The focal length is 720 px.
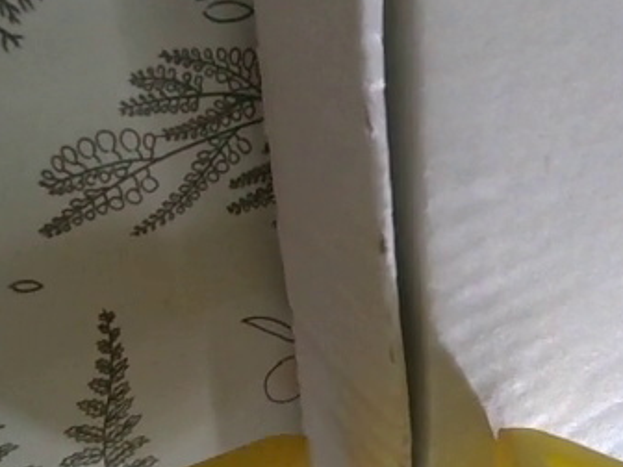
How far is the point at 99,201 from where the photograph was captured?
3.44 inches

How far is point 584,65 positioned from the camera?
101mm

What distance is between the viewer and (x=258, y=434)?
0.111m

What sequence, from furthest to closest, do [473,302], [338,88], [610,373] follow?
1. [610,373]
2. [473,302]
3. [338,88]

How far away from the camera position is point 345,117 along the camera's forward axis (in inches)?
3.08

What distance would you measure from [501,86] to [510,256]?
0.080ft

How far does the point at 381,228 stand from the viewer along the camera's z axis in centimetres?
8.1

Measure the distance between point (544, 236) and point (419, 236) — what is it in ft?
0.082

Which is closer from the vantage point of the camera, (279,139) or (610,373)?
(279,139)

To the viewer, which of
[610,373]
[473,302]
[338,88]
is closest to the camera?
[338,88]

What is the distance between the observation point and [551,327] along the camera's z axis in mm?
110

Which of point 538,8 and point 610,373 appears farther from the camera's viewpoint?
point 610,373

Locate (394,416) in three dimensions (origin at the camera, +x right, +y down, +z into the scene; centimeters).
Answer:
(1.0, 2.2, 9.0)

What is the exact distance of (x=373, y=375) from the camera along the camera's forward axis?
90 millimetres

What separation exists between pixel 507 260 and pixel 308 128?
0.036 meters

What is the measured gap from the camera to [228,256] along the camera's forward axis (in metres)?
0.098

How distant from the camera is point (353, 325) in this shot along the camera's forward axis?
0.090 metres

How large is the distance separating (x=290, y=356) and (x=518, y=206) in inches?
1.58

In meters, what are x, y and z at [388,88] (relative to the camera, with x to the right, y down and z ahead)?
(0.009, -0.017, 0.082)

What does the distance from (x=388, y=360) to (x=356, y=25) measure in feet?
0.129

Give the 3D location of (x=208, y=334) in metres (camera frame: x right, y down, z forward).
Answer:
(-0.014, 0.014, 0.101)
